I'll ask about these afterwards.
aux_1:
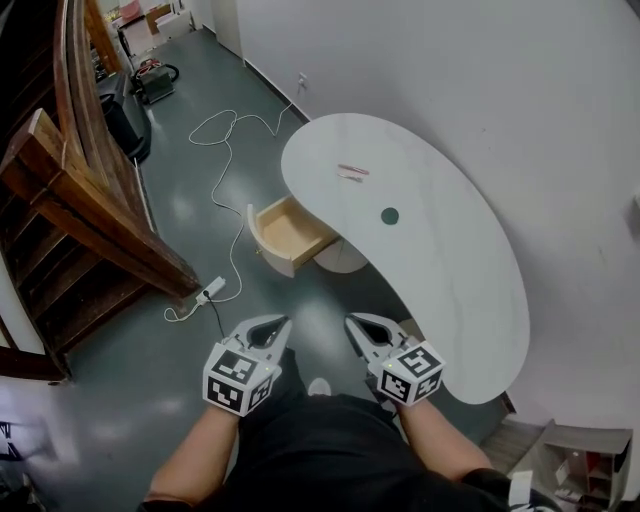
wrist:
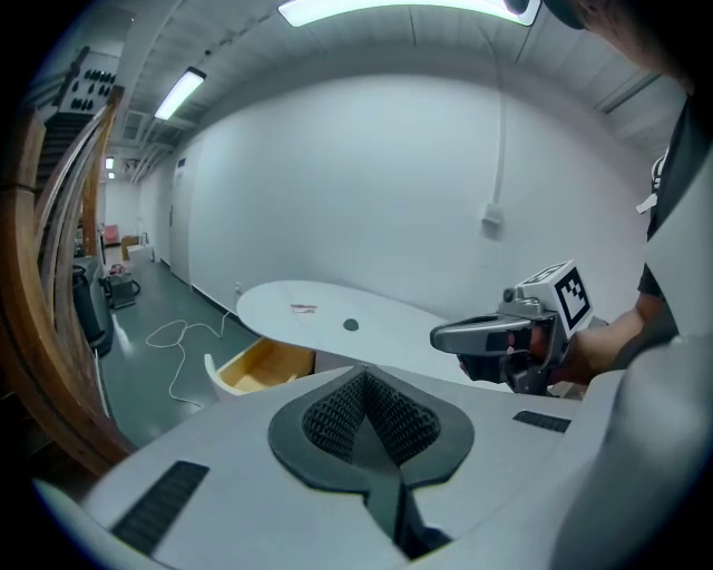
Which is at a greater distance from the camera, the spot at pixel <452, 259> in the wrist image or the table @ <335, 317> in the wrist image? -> The spot at pixel <452, 259> in the wrist image
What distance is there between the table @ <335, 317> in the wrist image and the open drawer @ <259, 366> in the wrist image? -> Around 37.8 cm
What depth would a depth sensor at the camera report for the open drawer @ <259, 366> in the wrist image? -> Around 57.7 cm
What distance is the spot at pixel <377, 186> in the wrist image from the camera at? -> Around 85.0 cm
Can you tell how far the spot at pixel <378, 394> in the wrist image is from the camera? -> Around 8.6 cm
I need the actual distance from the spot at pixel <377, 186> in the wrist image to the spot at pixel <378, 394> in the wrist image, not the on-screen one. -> Around 97.5 cm
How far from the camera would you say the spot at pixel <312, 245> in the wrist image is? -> Around 104.4 cm
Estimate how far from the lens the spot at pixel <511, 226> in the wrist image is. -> Around 68.0 cm
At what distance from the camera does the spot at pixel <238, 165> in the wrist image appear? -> Around 112.1 cm
